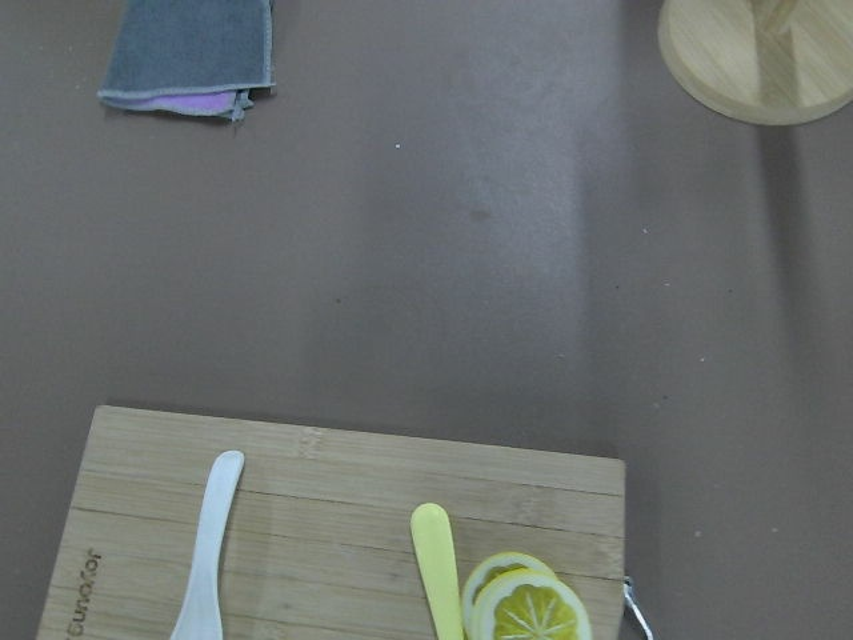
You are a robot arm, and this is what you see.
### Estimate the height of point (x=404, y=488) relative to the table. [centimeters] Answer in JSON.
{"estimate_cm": 1.7}

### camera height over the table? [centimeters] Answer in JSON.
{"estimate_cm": 38.8}

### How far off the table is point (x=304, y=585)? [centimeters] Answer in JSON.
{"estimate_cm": 1.7}

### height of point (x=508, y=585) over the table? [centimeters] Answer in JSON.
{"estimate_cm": 3.3}

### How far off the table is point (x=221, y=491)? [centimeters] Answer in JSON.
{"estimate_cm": 2.5}

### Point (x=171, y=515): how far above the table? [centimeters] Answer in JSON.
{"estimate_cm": 1.7}

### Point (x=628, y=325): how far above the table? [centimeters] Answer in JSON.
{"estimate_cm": 0.0}

